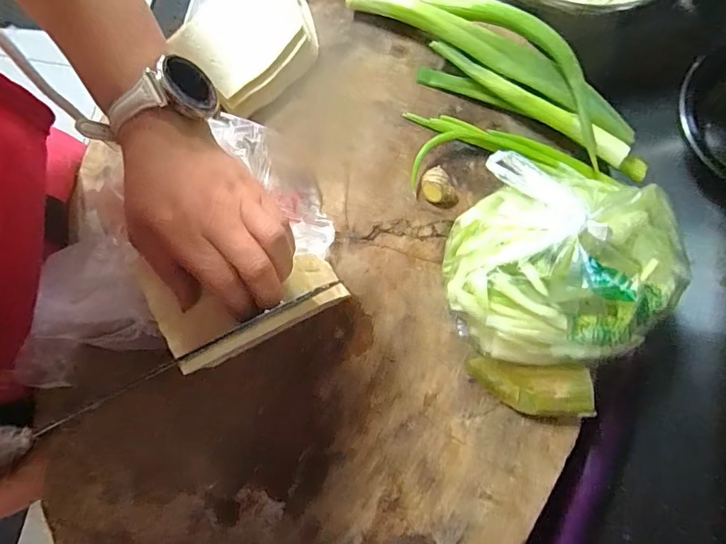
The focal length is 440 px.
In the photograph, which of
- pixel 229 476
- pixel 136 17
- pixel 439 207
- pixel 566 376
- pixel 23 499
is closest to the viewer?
pixel 23 499

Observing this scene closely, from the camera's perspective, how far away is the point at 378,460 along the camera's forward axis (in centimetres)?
32.8

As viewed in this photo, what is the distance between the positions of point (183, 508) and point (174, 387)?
0.283ft

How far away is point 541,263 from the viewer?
0.926 ft

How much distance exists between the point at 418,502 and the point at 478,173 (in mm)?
262

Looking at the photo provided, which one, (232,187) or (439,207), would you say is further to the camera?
(439,207)

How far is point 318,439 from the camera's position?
1.088 ft

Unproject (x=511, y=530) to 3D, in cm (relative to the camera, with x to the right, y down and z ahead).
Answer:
(10.4, 18.1, 30.9)

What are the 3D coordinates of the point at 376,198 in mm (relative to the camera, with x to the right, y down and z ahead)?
(11, -61, 370)

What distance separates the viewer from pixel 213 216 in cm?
24.5

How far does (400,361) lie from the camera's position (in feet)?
1.12

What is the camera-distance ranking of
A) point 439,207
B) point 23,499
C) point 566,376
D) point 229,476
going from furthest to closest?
point 439,207
point 229,476
point 566,376
point 23,499

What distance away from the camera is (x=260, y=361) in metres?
0.34

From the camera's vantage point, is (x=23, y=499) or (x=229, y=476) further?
(x=229, y=476)

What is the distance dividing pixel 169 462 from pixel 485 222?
0.29 metres

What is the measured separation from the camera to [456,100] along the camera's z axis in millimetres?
387

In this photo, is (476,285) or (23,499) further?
(476,285)

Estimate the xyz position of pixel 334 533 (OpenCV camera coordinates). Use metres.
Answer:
(-0.021, 0.187, 0.317)

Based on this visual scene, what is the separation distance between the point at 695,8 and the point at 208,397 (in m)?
0.72

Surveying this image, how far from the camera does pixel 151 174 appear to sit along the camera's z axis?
0.25 m

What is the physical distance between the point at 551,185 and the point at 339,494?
0.26m

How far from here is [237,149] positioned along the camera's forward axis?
0.987 ft

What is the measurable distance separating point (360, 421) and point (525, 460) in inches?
4.81
